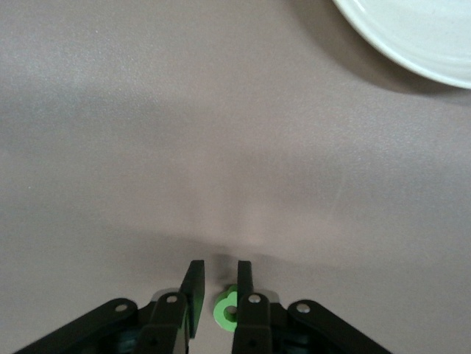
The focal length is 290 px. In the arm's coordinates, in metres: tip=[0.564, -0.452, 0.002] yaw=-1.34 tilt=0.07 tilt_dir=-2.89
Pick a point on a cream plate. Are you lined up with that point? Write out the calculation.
Cream plate: at (424, 35)
Where the gripper would land: (220, 280)
Error right in the picture ≈ 0.104 m
Error up in the picture ≈ 0.134 m
Picture right, in the arm's axes = (cos(yaw), sin(yaw)) = (cos(-1.34), sin(-1.34)) = (0.229, -0.973)
Picture up, in the arm's axes = (-sin(yaw), cos(yaw)) = (0.973, 0.229)
Move = error right × picture right + error up × picture up = 0.104 × (0.229, -0.973) + 0.134 × (0.973, 0.229) = (0.154, -0.071) m
New position = tip + move = (0.564, -0.452) + (0.154, -0.071) = (0.718, -0.523) m
Length of the move = √(0.154² + (-0.071)²) = 0.170 m
Lined up (within 0.02 m)? 0.170 ≥ 0.02, so no
